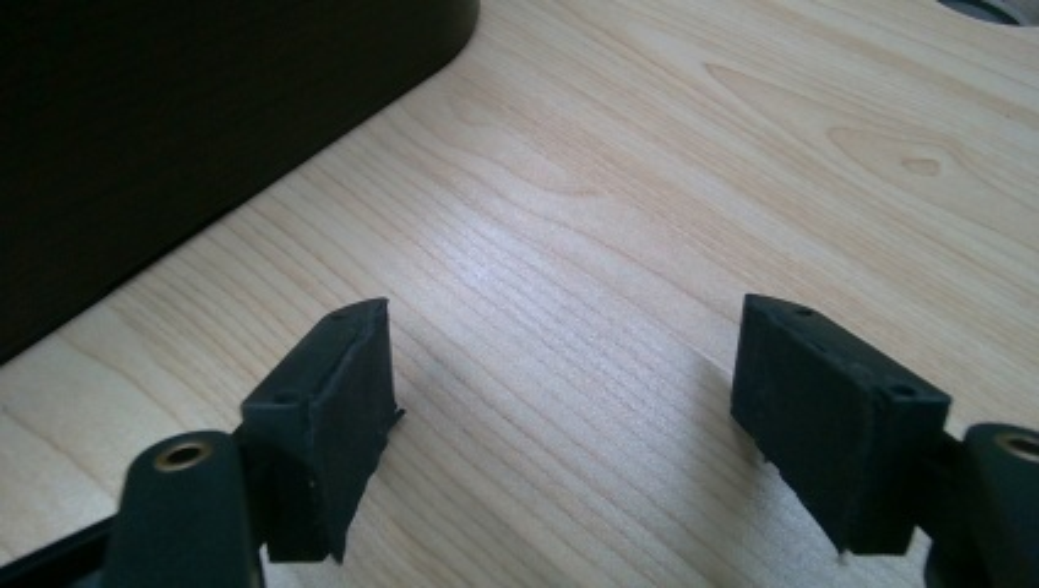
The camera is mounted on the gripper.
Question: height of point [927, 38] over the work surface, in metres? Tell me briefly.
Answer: Its height is 0.000m.

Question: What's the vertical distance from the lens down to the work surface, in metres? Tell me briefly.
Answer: The camera is at 0.101m.

